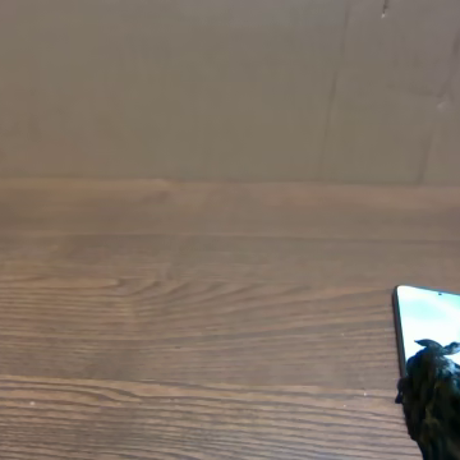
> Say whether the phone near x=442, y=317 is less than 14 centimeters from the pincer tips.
no
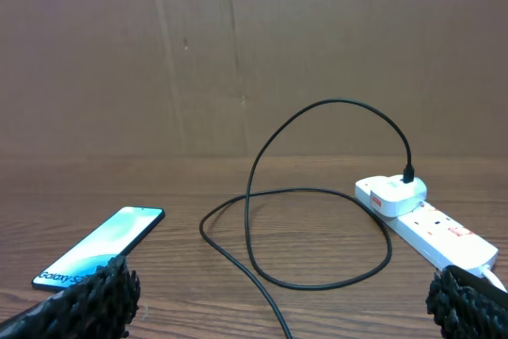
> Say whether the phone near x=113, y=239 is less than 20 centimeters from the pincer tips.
no
